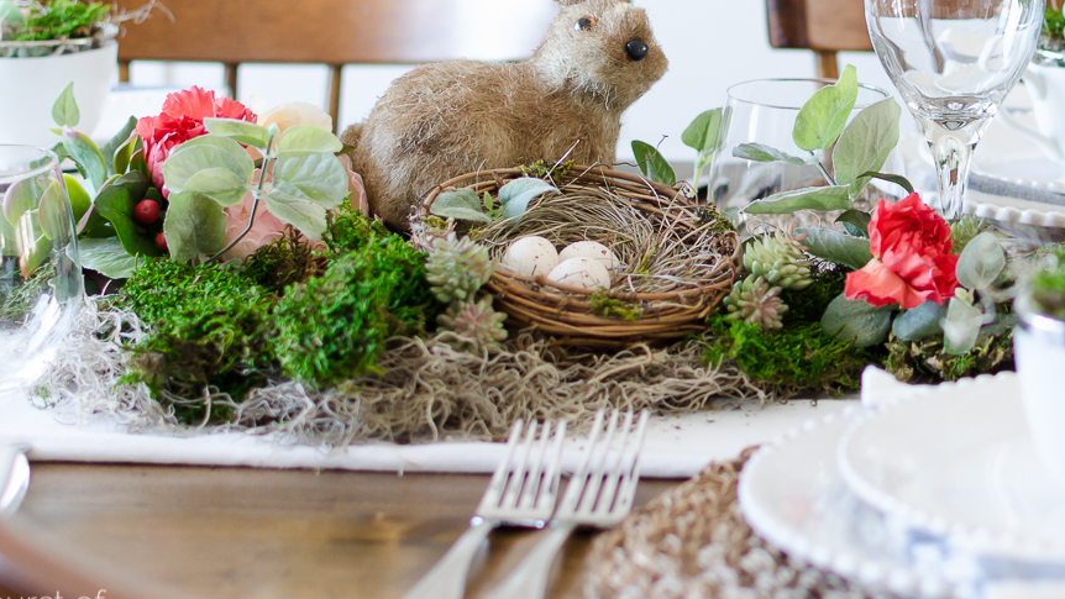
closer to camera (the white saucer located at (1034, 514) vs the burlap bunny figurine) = the white saucer
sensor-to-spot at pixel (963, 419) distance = 887 mm
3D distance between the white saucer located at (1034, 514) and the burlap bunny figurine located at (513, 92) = 491 mm
